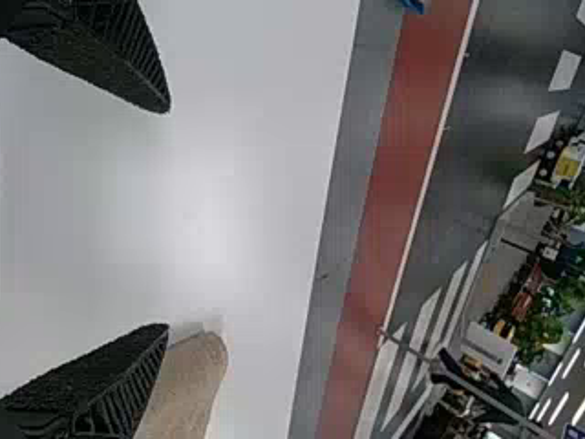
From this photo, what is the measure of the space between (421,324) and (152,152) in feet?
16.56

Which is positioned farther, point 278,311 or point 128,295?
point 278,311

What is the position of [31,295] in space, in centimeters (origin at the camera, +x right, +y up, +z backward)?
(-15.6, -4.6, -25.3)

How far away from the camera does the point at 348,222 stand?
2.27 meters

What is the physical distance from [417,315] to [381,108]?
312.8cm

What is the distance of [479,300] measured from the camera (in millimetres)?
7810

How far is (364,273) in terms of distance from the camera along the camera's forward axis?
276.4 cm

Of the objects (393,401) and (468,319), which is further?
(468,319)

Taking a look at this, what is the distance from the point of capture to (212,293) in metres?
0.37

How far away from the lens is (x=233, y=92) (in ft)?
0.97

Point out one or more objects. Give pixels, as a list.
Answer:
- towel (187, 385)

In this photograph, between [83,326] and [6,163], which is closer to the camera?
[6,163]

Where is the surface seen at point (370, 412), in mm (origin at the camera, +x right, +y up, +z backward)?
(906, -2246, -4530)

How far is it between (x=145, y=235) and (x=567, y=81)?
810.0 centimetres

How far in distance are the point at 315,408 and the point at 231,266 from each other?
119.55 inches

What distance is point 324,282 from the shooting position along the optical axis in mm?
2340

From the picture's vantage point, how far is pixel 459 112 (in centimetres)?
298.7

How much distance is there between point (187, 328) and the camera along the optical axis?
0.37m
